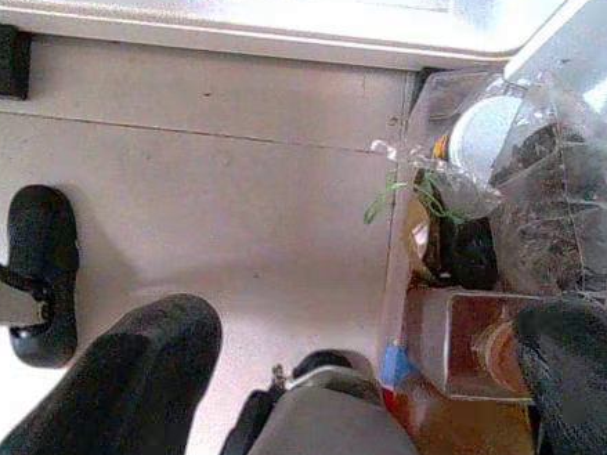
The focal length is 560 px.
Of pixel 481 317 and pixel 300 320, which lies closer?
pixel 481 317

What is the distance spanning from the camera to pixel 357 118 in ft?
1.91

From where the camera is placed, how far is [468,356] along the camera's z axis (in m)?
0.36

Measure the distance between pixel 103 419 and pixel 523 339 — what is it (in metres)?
0.07

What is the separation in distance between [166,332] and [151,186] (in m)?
0.54

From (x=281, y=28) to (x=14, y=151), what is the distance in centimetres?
31.4

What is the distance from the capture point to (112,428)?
0.206 ft

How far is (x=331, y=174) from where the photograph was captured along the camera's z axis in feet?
1.94

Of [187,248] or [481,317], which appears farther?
[187,248]

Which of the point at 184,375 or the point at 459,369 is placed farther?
the point at 459,369

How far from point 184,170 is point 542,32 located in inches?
14.17

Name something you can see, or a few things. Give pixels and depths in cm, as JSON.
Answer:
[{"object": "tiled floor", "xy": [223, 201], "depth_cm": 59.5}]

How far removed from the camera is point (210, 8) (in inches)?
18.99

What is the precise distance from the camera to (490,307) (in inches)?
13.97

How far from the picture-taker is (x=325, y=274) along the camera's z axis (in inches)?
23.28

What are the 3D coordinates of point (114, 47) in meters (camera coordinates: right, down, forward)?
(-0.191, -0.181, 0.584)

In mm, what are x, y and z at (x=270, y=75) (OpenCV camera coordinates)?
(-33, -154, 583)

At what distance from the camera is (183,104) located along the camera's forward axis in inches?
23.24
